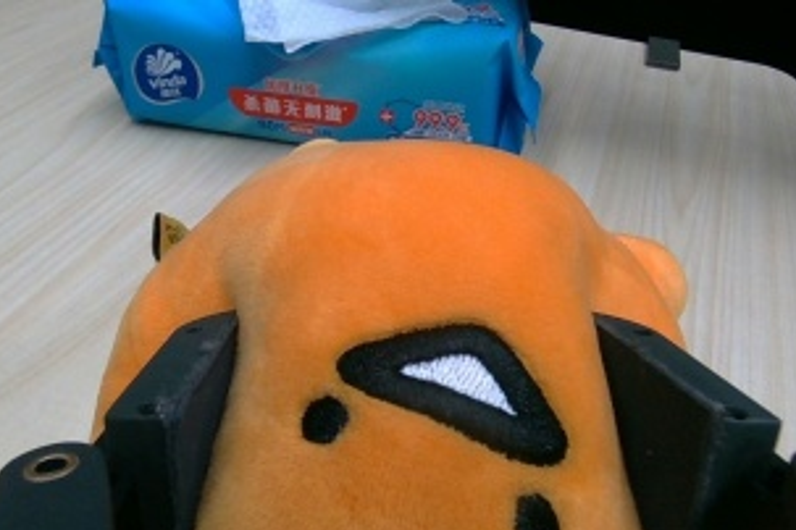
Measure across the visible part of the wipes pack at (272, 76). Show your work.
True span ≈ 20.4 cm
Opposite edges: (109, 76), (531, 76)
Apparent span = 531 − 109 = 422 px
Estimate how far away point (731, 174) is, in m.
0.284
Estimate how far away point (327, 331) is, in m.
0.080
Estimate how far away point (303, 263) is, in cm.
8.5
